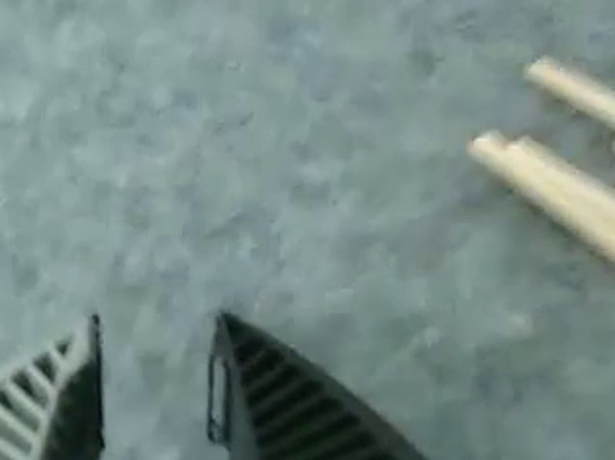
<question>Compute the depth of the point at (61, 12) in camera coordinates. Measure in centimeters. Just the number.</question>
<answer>19.1</answer>
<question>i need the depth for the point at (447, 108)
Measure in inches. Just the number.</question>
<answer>7.6</answer>
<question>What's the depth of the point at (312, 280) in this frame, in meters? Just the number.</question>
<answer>0.179</answer>
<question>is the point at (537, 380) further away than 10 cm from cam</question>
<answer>yes</answer>
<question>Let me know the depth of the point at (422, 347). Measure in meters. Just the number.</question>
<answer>0.177</answer>
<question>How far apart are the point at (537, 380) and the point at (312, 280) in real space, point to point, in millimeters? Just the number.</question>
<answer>47</answer>
